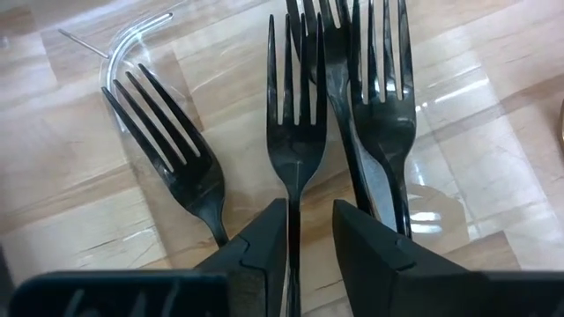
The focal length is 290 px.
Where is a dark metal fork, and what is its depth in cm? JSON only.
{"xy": [384, 119], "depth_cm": 11.3}
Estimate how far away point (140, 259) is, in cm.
11.8
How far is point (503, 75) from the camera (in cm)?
12.1
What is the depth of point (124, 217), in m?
0.119
